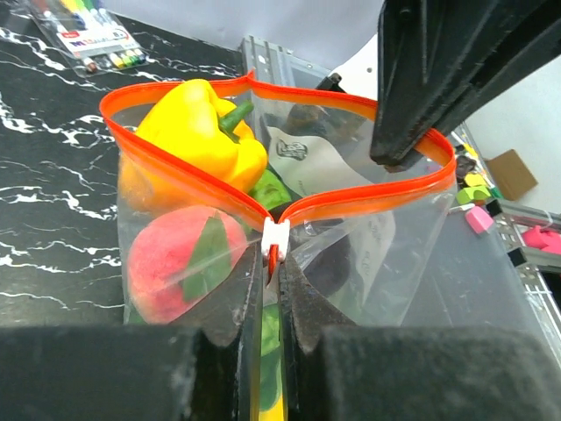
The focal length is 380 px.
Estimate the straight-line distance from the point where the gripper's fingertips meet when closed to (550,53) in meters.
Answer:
0.139

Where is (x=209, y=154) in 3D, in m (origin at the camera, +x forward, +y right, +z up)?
(0.181, -0.034, 0.026)

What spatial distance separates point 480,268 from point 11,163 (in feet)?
2.238

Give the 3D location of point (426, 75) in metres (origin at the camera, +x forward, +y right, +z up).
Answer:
(0.157, 0.060, 0.056)

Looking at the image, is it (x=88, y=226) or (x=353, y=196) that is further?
(x=88, y=226)

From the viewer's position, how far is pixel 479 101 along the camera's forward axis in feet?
0.521

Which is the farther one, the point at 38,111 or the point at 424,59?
the point at 38,111

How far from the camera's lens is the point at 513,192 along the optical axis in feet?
7.183

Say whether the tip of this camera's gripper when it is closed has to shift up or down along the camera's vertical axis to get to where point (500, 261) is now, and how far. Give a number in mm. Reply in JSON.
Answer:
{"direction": "down", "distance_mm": 72}

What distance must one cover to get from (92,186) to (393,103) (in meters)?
0.334

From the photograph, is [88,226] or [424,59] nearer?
[424,59]

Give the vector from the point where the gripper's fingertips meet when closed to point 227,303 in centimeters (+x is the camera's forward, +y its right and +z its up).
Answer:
(-5.5, -1.0, -0.3)

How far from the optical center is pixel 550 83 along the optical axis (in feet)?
7.040

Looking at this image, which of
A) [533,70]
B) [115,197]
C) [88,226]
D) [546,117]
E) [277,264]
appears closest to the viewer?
[277,264]

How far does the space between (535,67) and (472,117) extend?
275.2 cm

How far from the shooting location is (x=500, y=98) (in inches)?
94.50

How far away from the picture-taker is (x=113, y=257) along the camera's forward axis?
36.5 centimetres

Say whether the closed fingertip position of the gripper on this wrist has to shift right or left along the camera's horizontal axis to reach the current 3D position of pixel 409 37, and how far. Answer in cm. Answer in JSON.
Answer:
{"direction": "right", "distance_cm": 6.2}

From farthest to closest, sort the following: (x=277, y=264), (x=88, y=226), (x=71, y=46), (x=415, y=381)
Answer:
1. (x=71, y=46)
2. (x=88, y=226)
3. (x=277, y=264)
4. (x=415, y=381)

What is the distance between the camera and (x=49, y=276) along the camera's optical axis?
1.082 ft

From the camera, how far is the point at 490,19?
0.456 ft

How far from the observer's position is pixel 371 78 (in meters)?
0.423

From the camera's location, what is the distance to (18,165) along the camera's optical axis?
369 millimetres

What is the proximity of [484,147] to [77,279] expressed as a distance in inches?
103.77

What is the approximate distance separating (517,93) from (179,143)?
2681mm

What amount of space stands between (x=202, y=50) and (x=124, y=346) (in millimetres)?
639

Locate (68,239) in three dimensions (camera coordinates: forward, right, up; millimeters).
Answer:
(355, -201, -28)
